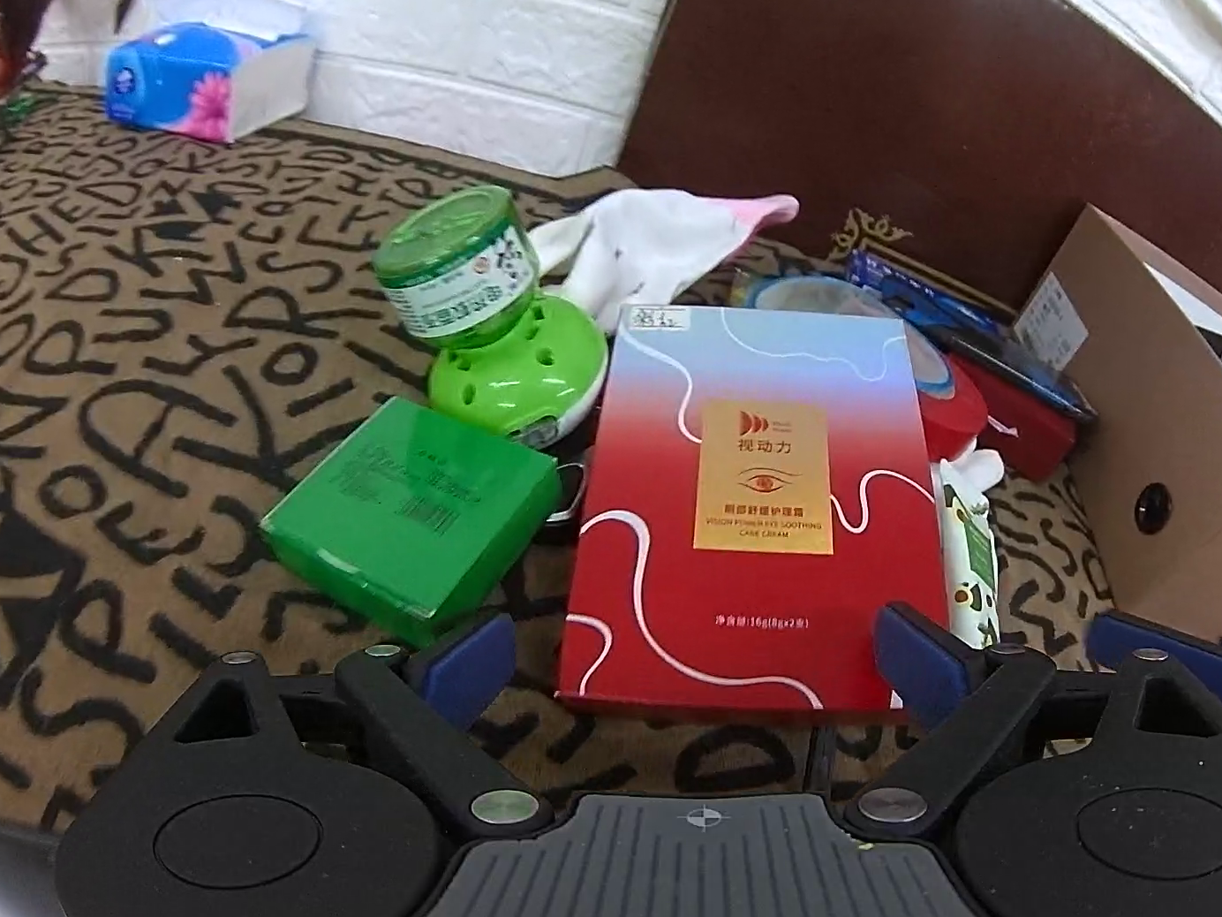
Prompt: Please state how far the green-lidded jar seen at (456, 264) has to travel left/right, up/down and forward/back, in directions relative to the camera, to get to the cardboard container seen at (1203, 458).
[A] right by 0.303 m, up by 0.052 m and forward by 0.085 m
[B] left by 0.303 m, down by 0.052 m and forward by 0.085 m
[C] left by 0.303 m, up by 0.052 m and forward by 0.085 m
[D] right by 0.303 m, down by 0.052 m and forward by 0.085 m
Response: D

Prompt: Versus the green round diffuser, is the dark brown board seen at (893, 121) closer or farther in camera depth?
[A] closer
[B] farther
Response: B

Prompt: In the photo, compared with the cardboard container seen at (1203, 458), is the dark brown board seen at (893, 121) down or up?
[A] down
[B] up
Response: B

Prompt: Which way does the green-lidded jar have to go in the picture to reach the tissue box seen at (203, 78)? Up or down?
[A] up
[B] down
Response: A

Prompt: Left or right: which way does the tissue box seen at (203, 78) travel to reach the dark brown board seen at (893, 121) in this shot?
[A] right
[B] left
Response: A

